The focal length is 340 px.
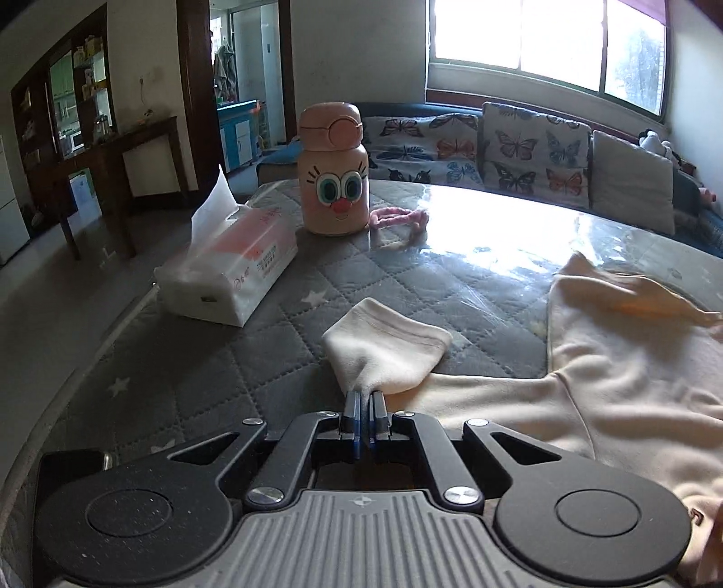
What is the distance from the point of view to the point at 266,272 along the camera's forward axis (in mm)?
296

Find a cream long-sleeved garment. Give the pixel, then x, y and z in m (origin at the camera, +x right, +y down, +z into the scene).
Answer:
(624,389), at (0.207, 0.055, 0.208)

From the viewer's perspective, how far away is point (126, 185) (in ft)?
7.32

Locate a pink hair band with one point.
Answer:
(400, 217)

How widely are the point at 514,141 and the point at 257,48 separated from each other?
11.236ft

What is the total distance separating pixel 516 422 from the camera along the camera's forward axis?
0.19 m

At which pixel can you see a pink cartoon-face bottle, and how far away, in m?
(335, 170), 0.336 m

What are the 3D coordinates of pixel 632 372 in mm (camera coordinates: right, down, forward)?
(231, 45, 222)

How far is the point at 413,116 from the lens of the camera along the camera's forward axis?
5.133 feet

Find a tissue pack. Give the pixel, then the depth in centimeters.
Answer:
(231, 272), 24.4 centimeters

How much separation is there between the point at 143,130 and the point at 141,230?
794 millimetres

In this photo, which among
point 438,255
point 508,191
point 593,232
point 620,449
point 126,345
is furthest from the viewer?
point 508,191

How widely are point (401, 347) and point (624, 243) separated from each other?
0.46m

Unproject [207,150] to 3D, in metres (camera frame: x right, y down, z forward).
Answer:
(-1.202, -1.290, 2.134)

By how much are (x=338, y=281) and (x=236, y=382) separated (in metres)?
0.14

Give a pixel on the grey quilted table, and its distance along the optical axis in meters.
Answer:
(217, 362), 0.243 meters

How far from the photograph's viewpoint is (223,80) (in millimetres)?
2803

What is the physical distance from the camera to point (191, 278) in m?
0.25

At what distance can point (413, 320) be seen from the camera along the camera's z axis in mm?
279

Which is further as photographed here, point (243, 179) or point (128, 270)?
point (243, 179)

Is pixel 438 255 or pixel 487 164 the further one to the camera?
pixel 487 164

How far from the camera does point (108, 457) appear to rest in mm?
165
